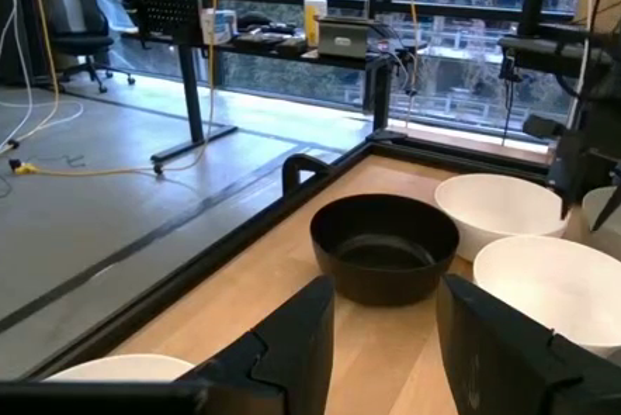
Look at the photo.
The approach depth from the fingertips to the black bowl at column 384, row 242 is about 41.6 centimeters.
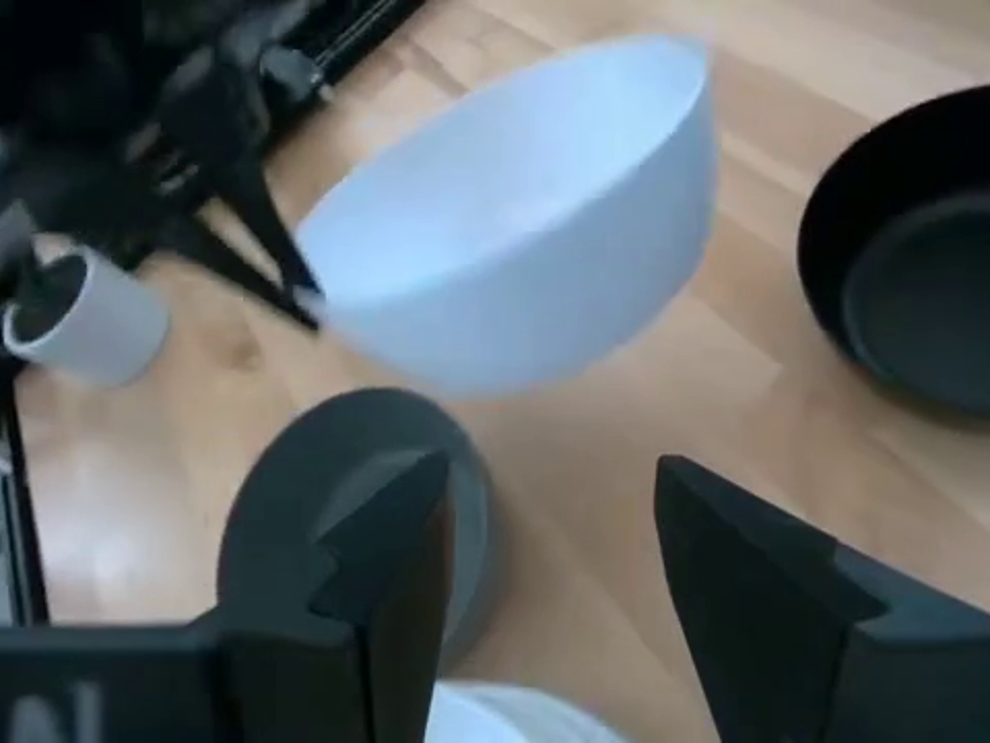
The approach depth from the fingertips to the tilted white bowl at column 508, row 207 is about 19.9 centimeters.
